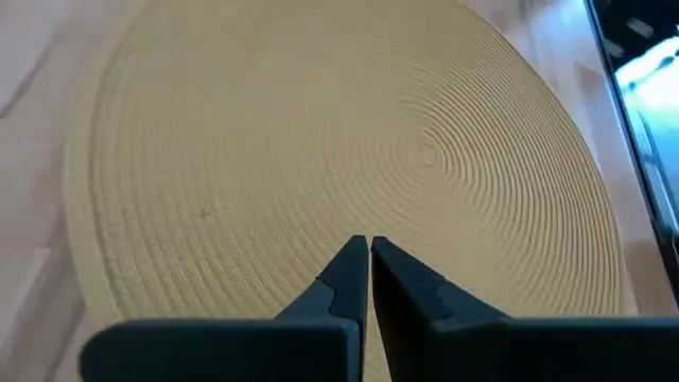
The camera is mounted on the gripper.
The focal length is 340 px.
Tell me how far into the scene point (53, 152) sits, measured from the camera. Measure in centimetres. 14.7
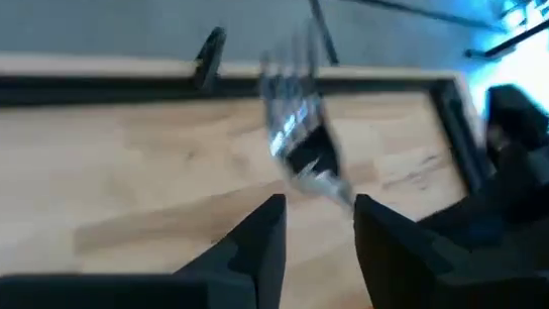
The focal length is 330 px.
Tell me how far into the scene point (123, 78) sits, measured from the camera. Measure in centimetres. 29.4
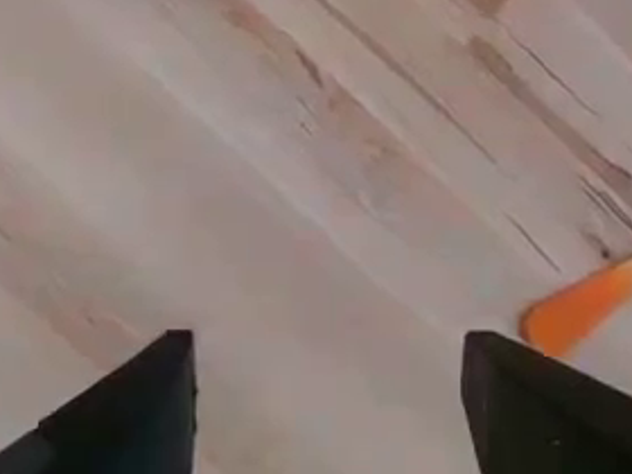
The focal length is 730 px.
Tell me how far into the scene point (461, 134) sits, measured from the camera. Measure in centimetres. 27.7
